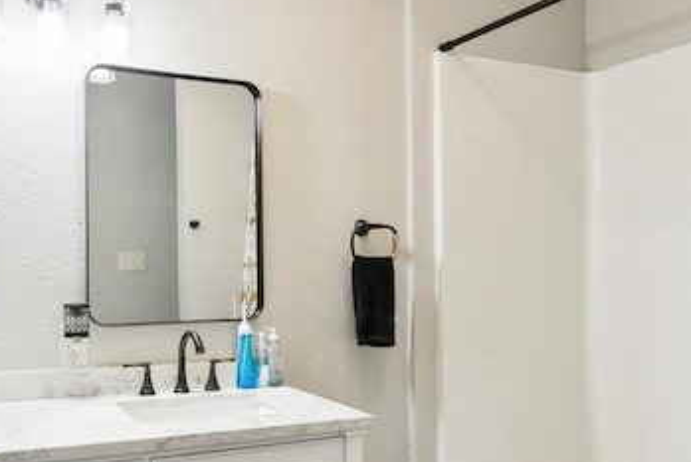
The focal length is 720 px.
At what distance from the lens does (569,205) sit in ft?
10.2

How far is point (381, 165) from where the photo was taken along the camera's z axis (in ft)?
8.80

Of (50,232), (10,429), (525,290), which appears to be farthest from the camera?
(525,290)

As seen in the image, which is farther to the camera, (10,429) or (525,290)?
(525,290)

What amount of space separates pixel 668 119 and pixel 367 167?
1177 millimetres

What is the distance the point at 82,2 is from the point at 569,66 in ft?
6.68

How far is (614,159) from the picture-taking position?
10.2ft

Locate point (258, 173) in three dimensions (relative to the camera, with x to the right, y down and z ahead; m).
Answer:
(-0.29, -0.19, 2.41)

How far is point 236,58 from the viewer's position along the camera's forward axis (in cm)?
243

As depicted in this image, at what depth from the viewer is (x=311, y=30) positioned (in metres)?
2.58

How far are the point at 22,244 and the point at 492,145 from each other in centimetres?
176

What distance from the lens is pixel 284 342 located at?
244cm

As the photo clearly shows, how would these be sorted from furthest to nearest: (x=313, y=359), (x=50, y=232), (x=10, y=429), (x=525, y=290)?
(x=525, y=290), (x=313, y=359), (x=50, y=232), (x=10, y=429)

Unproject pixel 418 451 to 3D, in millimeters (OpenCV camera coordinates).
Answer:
(265, 807, 2641)

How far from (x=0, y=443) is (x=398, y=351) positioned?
1.51 meters

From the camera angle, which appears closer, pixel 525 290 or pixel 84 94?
pixel 84 94

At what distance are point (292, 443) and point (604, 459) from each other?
1.77 m

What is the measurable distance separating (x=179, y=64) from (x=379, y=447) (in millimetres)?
1493

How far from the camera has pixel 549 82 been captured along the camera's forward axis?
3.10 m

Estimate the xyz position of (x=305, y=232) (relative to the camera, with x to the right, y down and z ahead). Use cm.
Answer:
(-14, 1, 250)

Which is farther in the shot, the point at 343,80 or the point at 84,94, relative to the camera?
the point at 343,80

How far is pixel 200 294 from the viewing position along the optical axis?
2291 mm

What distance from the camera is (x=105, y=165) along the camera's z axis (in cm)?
216
